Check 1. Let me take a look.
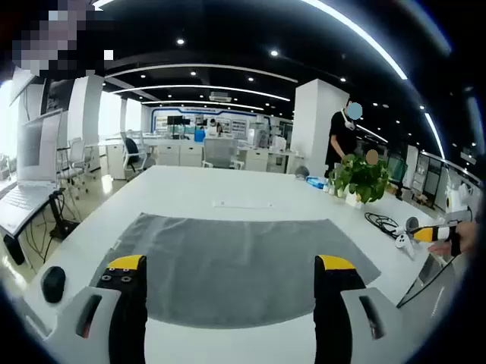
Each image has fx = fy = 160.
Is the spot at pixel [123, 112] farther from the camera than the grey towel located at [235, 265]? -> Yes
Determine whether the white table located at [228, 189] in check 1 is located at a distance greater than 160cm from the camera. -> No
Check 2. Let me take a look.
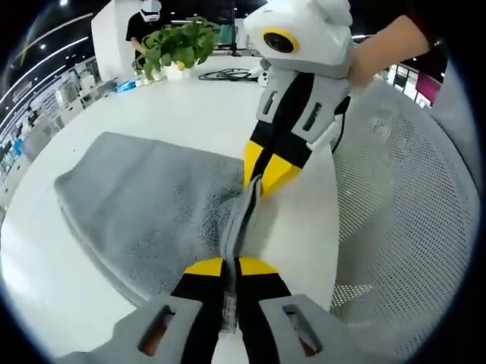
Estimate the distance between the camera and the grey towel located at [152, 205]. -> About 15cm
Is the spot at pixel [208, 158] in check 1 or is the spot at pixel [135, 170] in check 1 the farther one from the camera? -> The spot at pixel [208, 158] in check 1
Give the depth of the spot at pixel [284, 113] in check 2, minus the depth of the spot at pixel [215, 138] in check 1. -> -242cm
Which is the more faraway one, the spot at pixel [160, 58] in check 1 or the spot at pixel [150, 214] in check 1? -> The spot at pixel [160, 58] in check 1
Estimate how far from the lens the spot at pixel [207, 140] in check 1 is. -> About 249cm
